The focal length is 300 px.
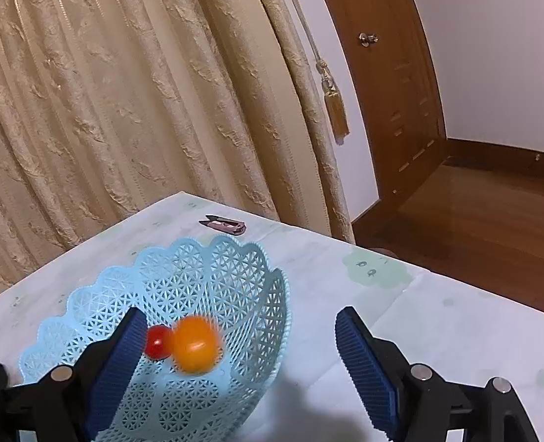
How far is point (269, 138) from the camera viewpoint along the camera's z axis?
0.893 metres

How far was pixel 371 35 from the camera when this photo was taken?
1.265 meters

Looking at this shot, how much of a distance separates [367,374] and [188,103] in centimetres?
80.8

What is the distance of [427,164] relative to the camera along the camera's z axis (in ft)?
6.176

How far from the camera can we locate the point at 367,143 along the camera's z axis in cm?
140.2

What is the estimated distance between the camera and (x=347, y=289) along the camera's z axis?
8.78 inches

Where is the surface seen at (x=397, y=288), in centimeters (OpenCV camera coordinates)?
(9.3, 4.8, 20.6)

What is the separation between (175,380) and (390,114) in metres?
1.659

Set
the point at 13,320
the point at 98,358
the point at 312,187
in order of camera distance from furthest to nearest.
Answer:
the point at 312,187
the point at 13,320
the point at 98,358

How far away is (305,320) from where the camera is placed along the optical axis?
0.683 feet

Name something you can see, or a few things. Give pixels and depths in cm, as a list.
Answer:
- tasselled tieback (335, 107): 116.5 cm
- brown wooden door (380, 58): 139.1 cm

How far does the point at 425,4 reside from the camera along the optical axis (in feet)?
5.107

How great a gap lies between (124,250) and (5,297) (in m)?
0.270

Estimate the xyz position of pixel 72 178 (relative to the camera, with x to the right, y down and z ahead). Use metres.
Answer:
(-0.517, -0.117, 0.663)

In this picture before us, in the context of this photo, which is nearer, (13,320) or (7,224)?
(13,320)

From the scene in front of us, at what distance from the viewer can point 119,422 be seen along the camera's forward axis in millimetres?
154

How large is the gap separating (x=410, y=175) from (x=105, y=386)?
193.2cm

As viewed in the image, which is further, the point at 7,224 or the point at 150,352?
the point at 7,224
